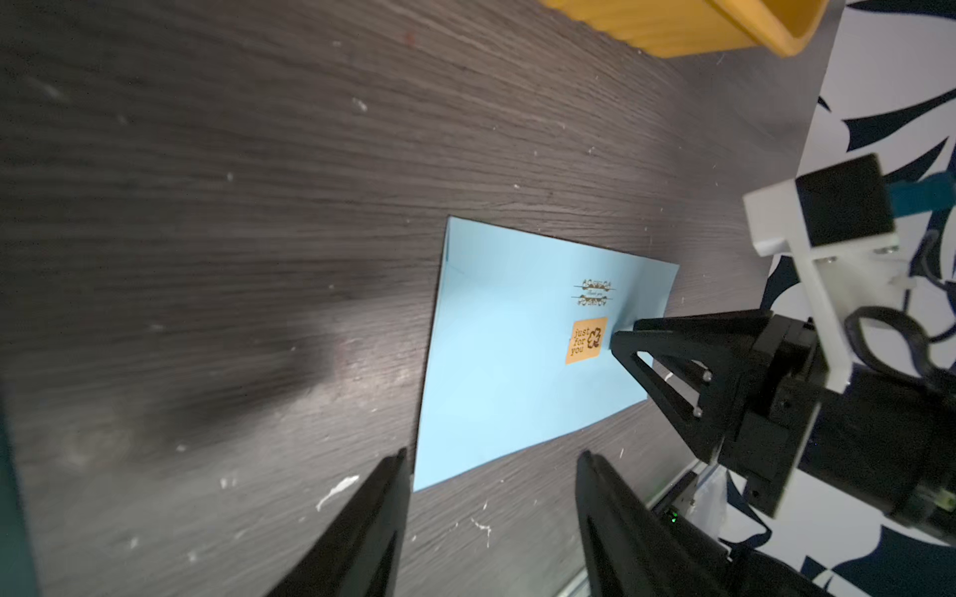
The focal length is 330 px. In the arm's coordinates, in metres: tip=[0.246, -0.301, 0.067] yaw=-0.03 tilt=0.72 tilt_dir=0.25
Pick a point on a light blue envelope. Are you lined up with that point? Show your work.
Light blue envelope: pixel (519, 284)
Where the gripper would land if it went straight down: (401, 395)
Error right in the picture: about 0.063 m
Error up in the picture: about 0.032 m
Picture right, in the arm's axes = (cos(yaw), sin(yaw)) = (cos(-0.03), sin(-0.03)) = (1.000, -0.030)
Picture up, in the arm's axes = (-sin(yaw), cos(yaw)) = (0.030, 1.000)
Move = error right * picture right + error up * picture up = 0.063 * (1.000, -0.030) + 0.032 * (0.030, 1.000) = (0.064, 0.030) m
New position = tip + move = (0.246, -0.301) + (0.064, 0.030) = (0.310, -0.271) m
Distance to move = sqrt(0.064^2 + 0.030^2) = 0.071 m
Lined up (within 0.02 m)? 0.071 >= 0.02, so no
